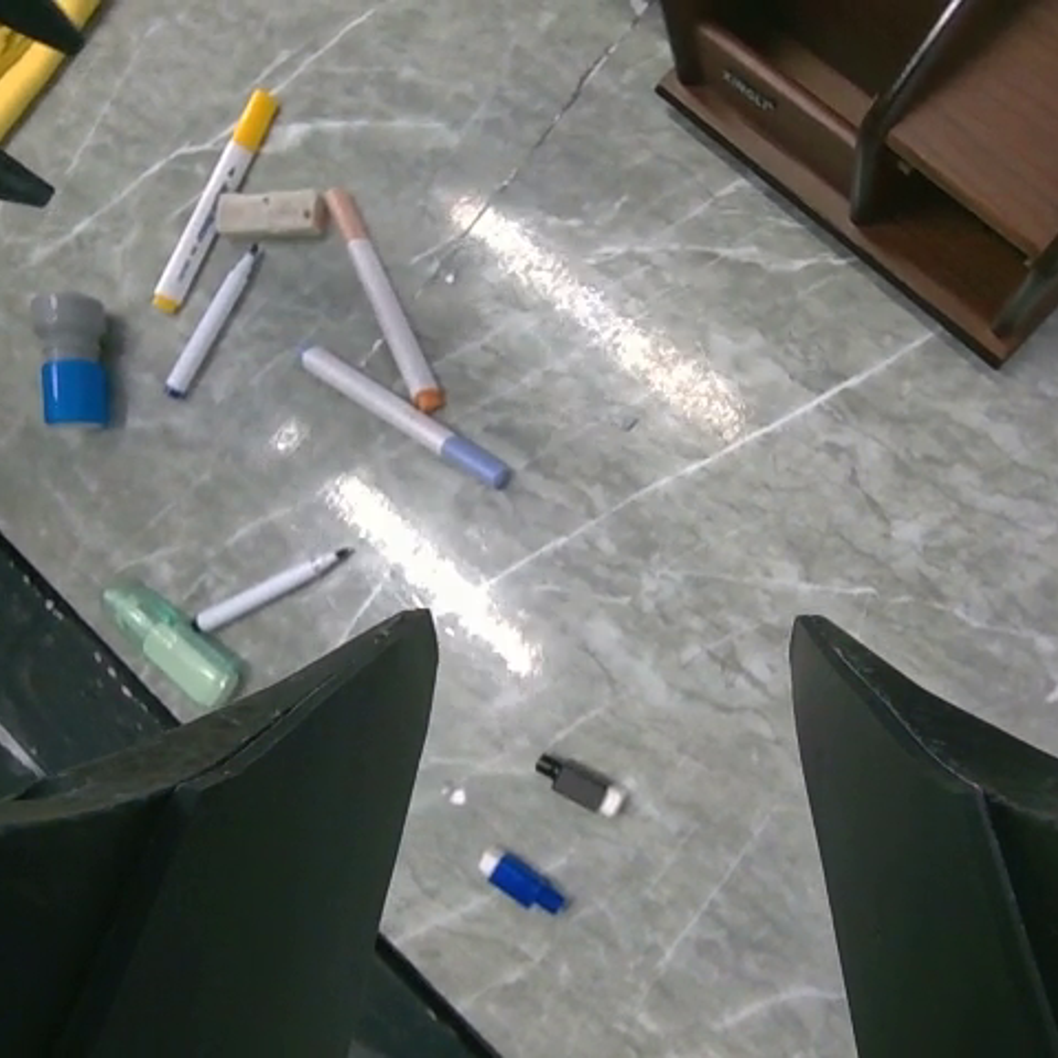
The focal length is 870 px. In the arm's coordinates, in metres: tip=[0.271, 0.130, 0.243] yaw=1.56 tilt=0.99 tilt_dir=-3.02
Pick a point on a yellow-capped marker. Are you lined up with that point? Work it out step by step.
Yellow-capped marker: pixel (252, 126)
Where the gripper would land if lowered straight down: (742, 619)
Offset right in the picture ~ -0.246 m
Offset up in the picture ~ 0.250 m
Picture right, in the arm's axes = (cos(yaw), sin(yaw)) = (cos(1.56), sin(1.56)) = (0.011, 1.000)
Picture up, in the arm's axes = (-sin(yaw), cos(yaw)) = (-1.000, 0.011)
Move = offset right * picture right + offset up * picture up = -0.246 * (0.011, 1.000) + 0.250 * (-1.000, 0.011) = (-0.253, -0.243) m
Target = tip + move = (0.271, 0.130) + (-0.253, -0.243) = (0.018, -0.113) m
Distance to move = sqrt((-0.253)**2 + (-0.243)**2) = 0.351 m
Lined up (within 0.02 m)? 0.351 >= 0.02, so no
